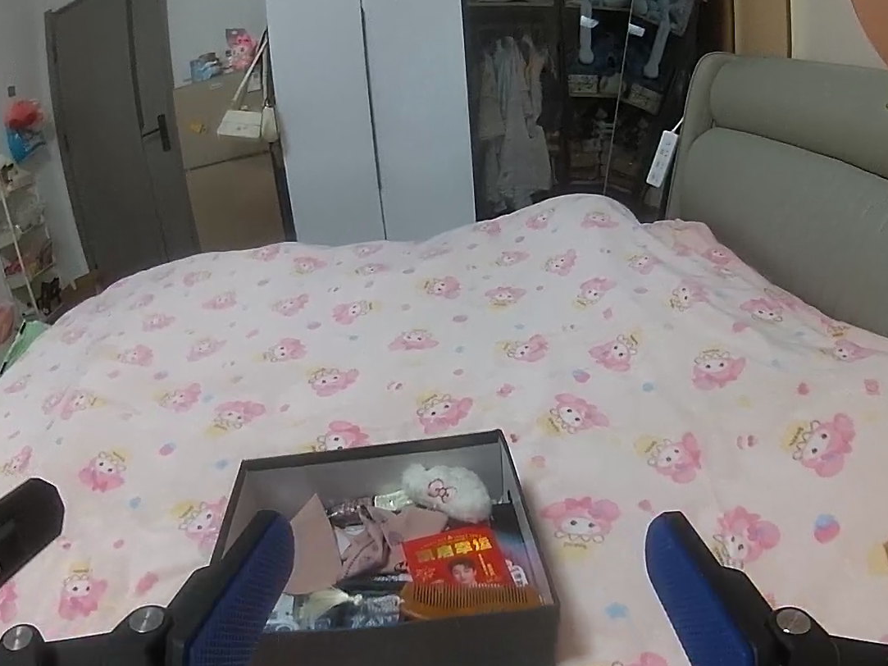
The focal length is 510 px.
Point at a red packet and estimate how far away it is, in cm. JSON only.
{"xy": [454, 558], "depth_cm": 47.0}
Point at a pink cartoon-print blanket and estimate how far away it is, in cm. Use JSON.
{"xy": [845, 465], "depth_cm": 42.0}
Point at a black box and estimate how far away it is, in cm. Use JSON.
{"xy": [499, 646], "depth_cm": 36.3}
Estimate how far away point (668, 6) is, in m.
1.60
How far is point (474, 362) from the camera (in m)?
0.83
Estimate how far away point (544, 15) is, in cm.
167.6
